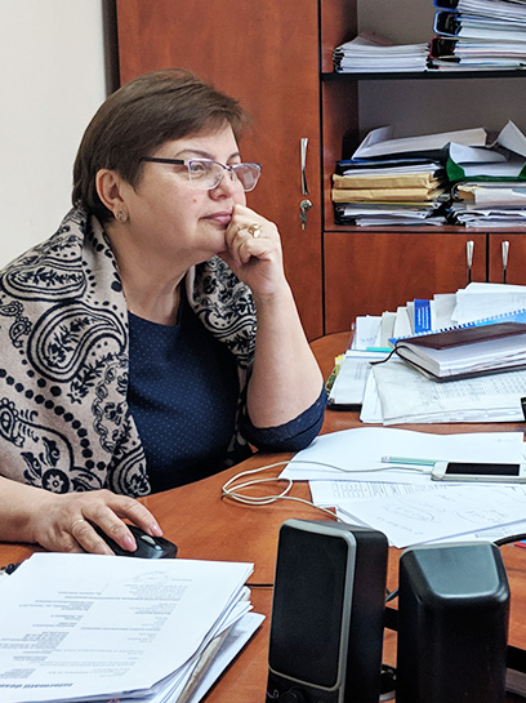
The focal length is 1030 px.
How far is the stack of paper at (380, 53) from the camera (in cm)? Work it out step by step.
Endpoints: (332, 55), (429, 54)
True size ≈ 28.9 cm
Size in pixels = √((429 − 332)² + (55 − 54)²) = 97 px
Depth = focal length × true size ÷ size in pixels = 1030 × 28.9 ÷ 97 = 306.9 cm
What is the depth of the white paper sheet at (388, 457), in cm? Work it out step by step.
Endpoints: (296, 454), (524, 453)
True size ≈ 33.7 cm
Size in pixels = √((524 − 296)² + (454 − 453)²) = 228 px
Depth = focal length × true size ÷ size in pixels = 1030 × 33.7 ÷ 228 = 152.2 cm
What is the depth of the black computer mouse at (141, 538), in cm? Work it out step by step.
Endpoints: (101, 537), (176, 546)
True size ≈ 8.8 cm
Size in pixels = √((176 − 101)² + (546 − 537)²) = 76 px
Depth = focal length × true size ÷ size in pixels = 1030 × 8.8 ÷ 76 = 119.3 cm
